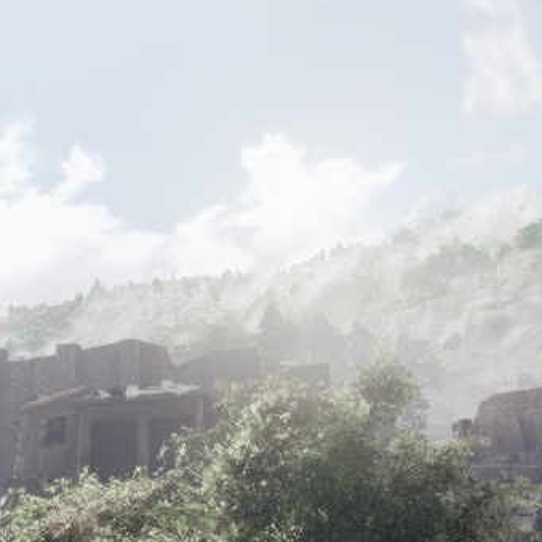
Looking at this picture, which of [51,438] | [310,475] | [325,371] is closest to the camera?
[310,475]

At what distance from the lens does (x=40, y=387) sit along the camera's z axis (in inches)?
1457

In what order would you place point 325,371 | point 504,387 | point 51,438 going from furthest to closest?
1. point 504,387
2. point 325,371
3. point 51,438

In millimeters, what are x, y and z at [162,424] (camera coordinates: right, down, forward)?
(-4778, 6732, 24647)

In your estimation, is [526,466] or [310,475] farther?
[526,466]

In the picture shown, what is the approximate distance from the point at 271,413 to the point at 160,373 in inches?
1277

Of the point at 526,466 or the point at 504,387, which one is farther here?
the point at 504,387

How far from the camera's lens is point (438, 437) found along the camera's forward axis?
66298 mm

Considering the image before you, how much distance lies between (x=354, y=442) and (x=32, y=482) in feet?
58.2

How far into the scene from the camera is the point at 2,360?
37.7 meters

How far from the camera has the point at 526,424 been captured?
39.5 metres

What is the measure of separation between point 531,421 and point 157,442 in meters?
29.1

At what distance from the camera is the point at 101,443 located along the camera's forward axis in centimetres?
2393

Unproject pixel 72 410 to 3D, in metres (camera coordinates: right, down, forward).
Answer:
(-7.86, 5.40, 22.11)

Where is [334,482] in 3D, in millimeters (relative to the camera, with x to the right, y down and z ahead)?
(927, 2850, 7436)

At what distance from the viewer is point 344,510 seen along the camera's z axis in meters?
8.56

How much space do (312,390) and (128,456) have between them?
93.8ft

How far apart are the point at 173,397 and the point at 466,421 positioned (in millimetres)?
30995

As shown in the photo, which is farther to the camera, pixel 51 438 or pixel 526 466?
pixel 526 466

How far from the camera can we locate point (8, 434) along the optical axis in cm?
3624

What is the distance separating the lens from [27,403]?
21.9 m

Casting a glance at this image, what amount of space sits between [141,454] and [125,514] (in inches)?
678

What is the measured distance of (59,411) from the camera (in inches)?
866
